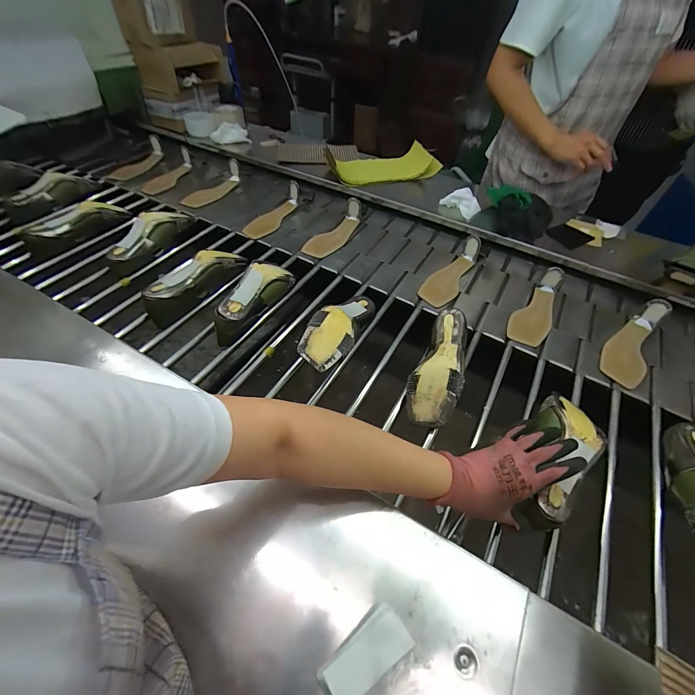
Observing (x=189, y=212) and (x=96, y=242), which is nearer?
(x=96, y=242)

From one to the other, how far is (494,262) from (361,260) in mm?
334

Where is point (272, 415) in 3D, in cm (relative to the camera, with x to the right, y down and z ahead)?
(-7.4, 6.6, 32.6)

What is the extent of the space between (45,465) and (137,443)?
0.05 metres

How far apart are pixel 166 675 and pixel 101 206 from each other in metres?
0.89

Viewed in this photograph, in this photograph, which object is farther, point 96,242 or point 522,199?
point 522,199

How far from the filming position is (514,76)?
82.7 cm

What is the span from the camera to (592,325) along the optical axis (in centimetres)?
69.3

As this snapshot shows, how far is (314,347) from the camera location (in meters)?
0.53

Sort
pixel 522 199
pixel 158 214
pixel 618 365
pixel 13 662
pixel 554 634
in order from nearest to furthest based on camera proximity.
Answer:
pixel 13 662
pixel 554 634
pixel 618 365
pixel 158 214
pixel 522 199

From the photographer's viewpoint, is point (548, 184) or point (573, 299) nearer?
point (573, 299)

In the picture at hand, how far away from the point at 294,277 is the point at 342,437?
44.7 cm

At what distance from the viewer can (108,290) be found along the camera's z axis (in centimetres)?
69.3

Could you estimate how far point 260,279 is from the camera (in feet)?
2.08

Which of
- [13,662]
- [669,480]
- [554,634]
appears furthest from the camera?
[669,480]

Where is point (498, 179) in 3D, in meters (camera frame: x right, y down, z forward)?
(0.456, -0.507, 1.003)

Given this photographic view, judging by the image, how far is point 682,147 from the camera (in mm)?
1065

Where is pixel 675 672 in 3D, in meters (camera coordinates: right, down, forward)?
(0.281, 0.278, 0.284)

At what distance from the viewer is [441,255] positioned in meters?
0.82

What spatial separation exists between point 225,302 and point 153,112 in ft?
2.91

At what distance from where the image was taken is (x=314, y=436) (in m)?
0.34

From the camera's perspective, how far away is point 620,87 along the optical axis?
772 mm

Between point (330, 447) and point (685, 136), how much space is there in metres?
1.45
